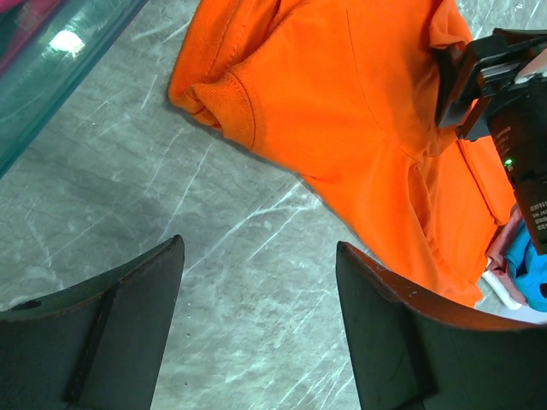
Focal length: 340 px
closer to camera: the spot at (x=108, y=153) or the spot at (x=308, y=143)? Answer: the spot at (x=108, y=153)
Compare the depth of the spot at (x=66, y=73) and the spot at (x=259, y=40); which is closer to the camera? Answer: the spot at (x=66, y=73)
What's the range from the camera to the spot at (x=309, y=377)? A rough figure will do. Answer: around 35 centimeters
